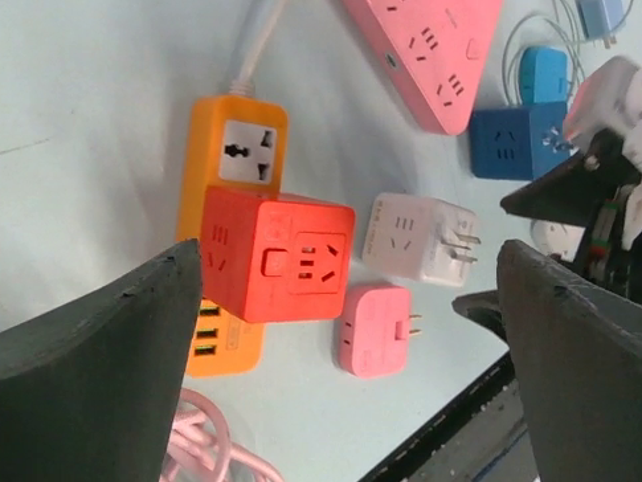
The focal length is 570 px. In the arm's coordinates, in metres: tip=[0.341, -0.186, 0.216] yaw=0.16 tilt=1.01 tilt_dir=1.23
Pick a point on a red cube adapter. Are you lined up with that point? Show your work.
Red cube adapter: at (278, 237)
Going straight down, the gripper lands at: (124, 204)
Gap right in the picture ≈ 0.045 m
Gap up in the picture ≈ -0.013 m
Picture right, in the arm's axes = (cos(yaw), sin(yaw)) = (cos(0.16), sin(0.16)) = (0.987, 0.159)
Picture up, in the arm's axes = (-sin(yaw), cos(yaw)) = (-0.159, 0.987)
Move = gap right × picture right + gap up × picture up = 0.045 × (0.987, 0.159) + (-0.013) × (-0.159, 0.987) = (0.046, -0.006) m
Goal = tip + move = (0.341, -0.186) + (0.046, -0.006) = (0.387, -0.192) m
Length of the move = √(0.046² + (-0.006)²) = 0.046 m
Lined up (within 0.02 m)? 0.046 ≥ 0.02, so no
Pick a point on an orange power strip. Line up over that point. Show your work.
Orange power strip: at (240, 125)
Going straight down, the gripper lands at: (124, 204)
Gap right in the picture ≈ 0.056 m
Gap up in the picture ≈ 0.044 m
Picture right, in the arm's axes = (cos(yaw), sin(yaw)) = (cos(0.16), sin(0.16)) = (0.987, 0.159)
Picture up, in the arm's axes = (-sin(yaw), cos(yaw)) = (-0.159, 0.987)
Move = gap right × picture right + gap up × picture up = 0.056 × (0.987, 0.159) + 0.044 × (-0.159, 0.987) = (0.048, 0.052) m
Goal = tip + move = (0.341, -0.186) + (0.048, 0.052) = (0.389, -0.134) m
Length of the move = √(0.048² + 0.052²) = 0.071 m
Lined up to begin with (within 0.02 m)? 0.071 ≥ 0.02, so no
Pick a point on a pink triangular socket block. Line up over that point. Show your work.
Pink triangular socket block: at (422, 1)
Going straight down, the gripper lands at: (124, 204)
Gap right in the picture ≈ 0.195 m
Gap up in the picture ≈ 0.134 m
Picture right, in the arm's axes = (cos(yaw), sin(yaw)) = (cos(0.16), sin(0.16)) = (0.987, 0.159)
Picture up, in the arm's axes = (-sin(yaw), cos(yaw)) = (-0.159, 0.987)
Move = gap right × picture right + gap up × picture up = 0.195 × (0.987, 0.159) + 0.134 × (-0.159, 0.987) = (0.171, 0.163) m
Goal = tip + move = (0.341, -0.186) + (0.171, 0.163) = (0.512, -0.023) m
Length of the move = √(0.171² + 0.163²) = 0.236 m
Lined up to begin with (within 0.02 m)? 0.236 ≥ 0.02, so no
